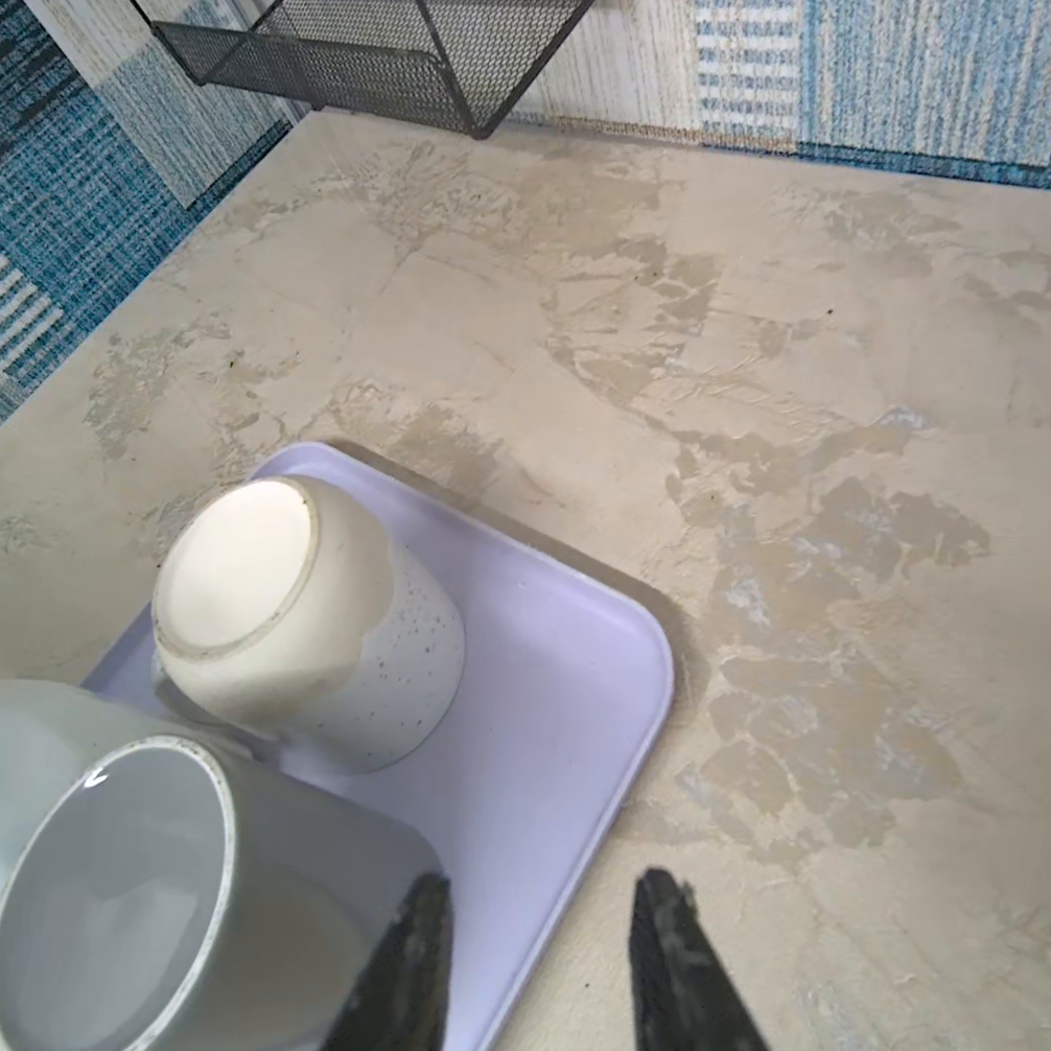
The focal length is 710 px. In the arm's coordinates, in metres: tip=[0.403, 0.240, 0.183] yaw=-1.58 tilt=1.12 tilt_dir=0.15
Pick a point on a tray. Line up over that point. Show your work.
Tray: at (514, 785)
Where the gripper would land: (696, 1005)
Gap right in the picture ≈ -0.061 m
Gap up in the picture ≈ 0.067 m
Picture right, in the arm's axes = (cos(yaw), sin(yaw)) = (cos(-1.58), sin(-1.58)) = (-0.009, -1.000)
Picture up, in the arm's axes = (-sin(yaw), cos(yaw)) = (1.000, -0.009)
Move = gap right × picture right + gap up × picture up = -0.061 × (-0.009, -1.000) + 0.067 × (1.000, -0.009) = (0.068, 0.060) m
Goal = tip + move = (0.403, 0.240) + (0.068, 0.060) = (0.471, 0.300) m
Length of the move = √(0.068² + 0.060²) = 0.091 m
Lined up before the move (within 0.02 m)? 0.091 ≥ 0.02, so no
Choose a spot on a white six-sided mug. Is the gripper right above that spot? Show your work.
White six-sided mug: at (201, 898)
Where the gripper would land: (696, 1005)
Gap right in the picture ≈ -0.099 m
Gap up in the picture ≈ 0.016 m
Picture right, in the arm's axes = (cos(yaw), sin(yaw)) = (cos(-1.58), sin(-1.58)) = (-0.009, -1.000)
Picture up, in the arm's axes = (-sin(yaw), cos(yaw)) = (1.000, -0.009)
Move = gap right × picture right + gap up × picture up = -0.099 × (-0.009, -1.000) + 0.016 × (1.000, -0.009) = (0.017, 0.099) m
Goal = tip + move = (0.403, 0.240) + (0.017, 0.099) = (0.420, 0.339) m
Length of the move = √(0.017² + 0.099²) = 0.100 m
Lined up (within 0.02 m)? 0.100 ≥ 0.02, so no
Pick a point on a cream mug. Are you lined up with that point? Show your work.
Cream mug: at (305, 620)
Where the gripper would land: (696, 1005)
Gap right in the picture ≈ -0.100 m
Gap up in the picture ≈ 0.094 m
Picture right, in the arm's axes = (cos(yaw), sin(yaw)) = (cos(-1.58), sin(-1.58)) = (-0.009, -1.000)
Picture up, in the arm's axes = (-sin(yaw), cos(yaw)) = (1.000, -0.009)
Move = gap right × picture right + gap up × picture up = -0.100 × (-0.009, -1.000) + 0.094 × (1.000, -0.009) = (0.095, 0.099) m
Goal = tip + move = (0.403, 0.240) + (0.095, 0.099) = (0.498, 0.339) m
Length of the move = √(0.095² + 0.099²) = 0.137 m
Lined up (within 0.02 m)? 0.137 ≥ 0.02, so no
